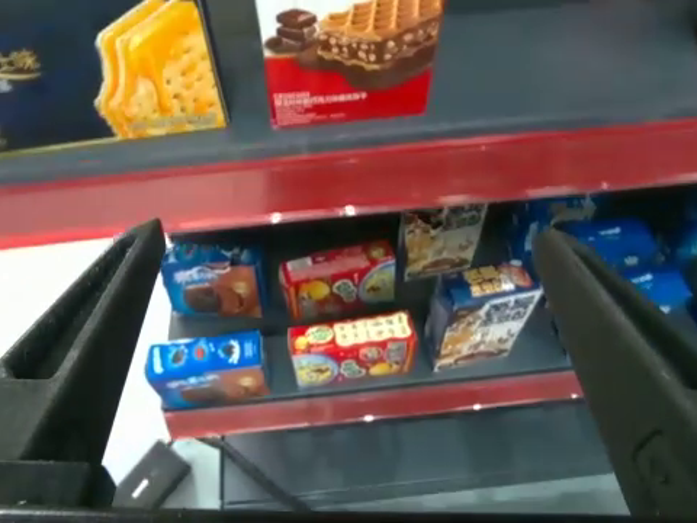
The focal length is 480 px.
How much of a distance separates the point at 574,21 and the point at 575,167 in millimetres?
142

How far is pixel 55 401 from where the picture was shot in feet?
0.236

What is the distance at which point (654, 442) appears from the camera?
0.086 m

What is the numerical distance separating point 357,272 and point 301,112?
1.162 feet

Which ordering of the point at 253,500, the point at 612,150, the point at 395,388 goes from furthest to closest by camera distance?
the point at 253,500, the point at 395,388, the point at 612,150

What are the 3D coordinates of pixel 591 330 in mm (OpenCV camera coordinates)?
(52, 15, 106)

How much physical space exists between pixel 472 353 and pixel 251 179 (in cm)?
42.4

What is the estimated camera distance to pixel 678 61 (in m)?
0.336

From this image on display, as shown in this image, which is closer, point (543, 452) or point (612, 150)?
point (612, 150)

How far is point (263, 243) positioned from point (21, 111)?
420 mm

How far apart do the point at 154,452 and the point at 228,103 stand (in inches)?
35.75

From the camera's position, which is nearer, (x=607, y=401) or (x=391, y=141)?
(x=607, y=401)

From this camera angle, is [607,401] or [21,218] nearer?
[607,401]

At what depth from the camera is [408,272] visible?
2.280ft

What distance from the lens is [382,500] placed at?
0.920 meters

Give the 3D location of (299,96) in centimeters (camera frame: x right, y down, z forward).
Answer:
(-2.8, -9.5, 27.5)

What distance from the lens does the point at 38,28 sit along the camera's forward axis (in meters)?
0.228

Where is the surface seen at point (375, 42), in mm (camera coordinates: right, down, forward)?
(14, -116, 256)

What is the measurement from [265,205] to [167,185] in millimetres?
59

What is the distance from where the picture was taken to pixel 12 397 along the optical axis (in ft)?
0.231

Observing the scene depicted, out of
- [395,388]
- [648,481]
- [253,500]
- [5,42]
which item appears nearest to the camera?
[648,481]

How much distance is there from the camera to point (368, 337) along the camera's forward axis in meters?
0.558

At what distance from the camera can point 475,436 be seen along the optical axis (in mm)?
1006
